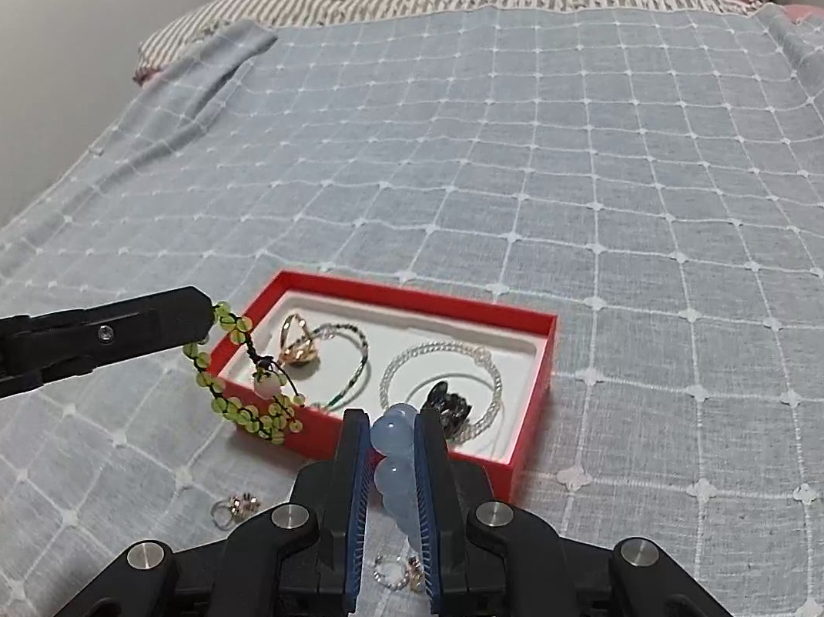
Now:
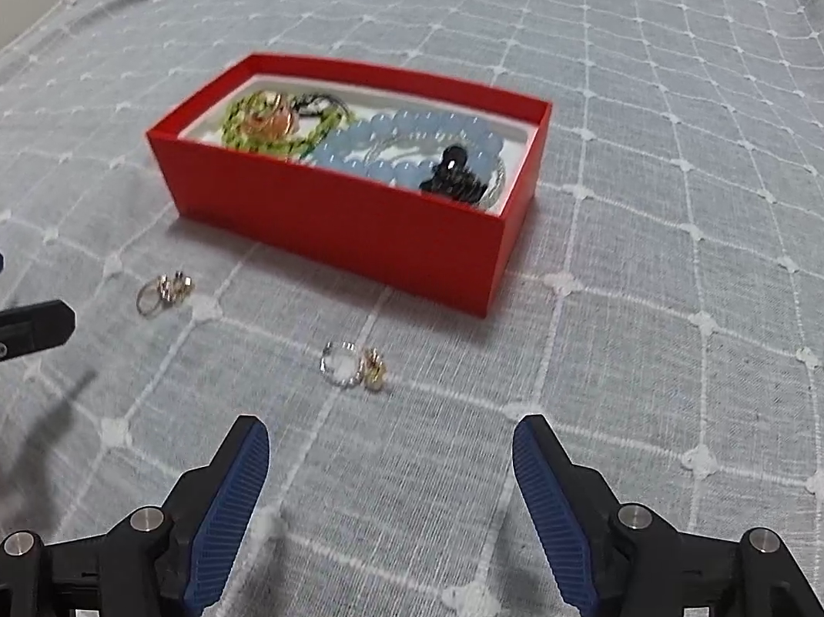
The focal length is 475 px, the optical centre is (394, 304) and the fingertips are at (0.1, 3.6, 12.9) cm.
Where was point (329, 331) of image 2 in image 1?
[378, 542]
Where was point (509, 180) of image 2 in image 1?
[522, 406]
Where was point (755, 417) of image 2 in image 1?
[747, 567]
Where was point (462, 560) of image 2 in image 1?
out of view
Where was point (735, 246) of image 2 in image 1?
[738, 396]
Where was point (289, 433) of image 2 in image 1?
out of view
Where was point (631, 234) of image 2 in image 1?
[638, 413]
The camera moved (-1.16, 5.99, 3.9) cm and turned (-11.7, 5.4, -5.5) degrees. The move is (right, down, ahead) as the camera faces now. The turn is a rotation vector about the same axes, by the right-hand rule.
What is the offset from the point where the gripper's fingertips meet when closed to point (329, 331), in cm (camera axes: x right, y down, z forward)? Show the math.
In image 1: (378, 542)
Lens distortion: too large to triangulate
Estimated depth: about 19.4 cm
Right of the camera = (x - centre x) * depth / focal length = (329 - 394) * 19.4 / 475 = -2.7 cm
Down from the camera = (y - centre y) * depth / focal length = (331 - 304) * 19.4 / 475 = 1.1 cm
Offset = (right, down, depth) - fingertips = (-2.7, 1.1, 19.4) - (0.1, 3.6, 12.9) = (-2.8, -2.5, 6.5) cm
If I closed now, would that point be between the fingertips? no
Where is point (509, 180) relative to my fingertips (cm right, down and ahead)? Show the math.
In image 1: (522, 406)
Lens distortion: too large to triangulate
Estimated depth: about 19.7 cm
Right of the camera: about 5.0 cm
Down from the camera: about -5.4 cm
Offset = (right, down, depth) - fingertips = (5.0, -5.4, 19.7) - (0.1, 3.6, 12.9) = (4.9, -9.0, 6.8) cm
If I closed now, would that point be between the fingertips? no
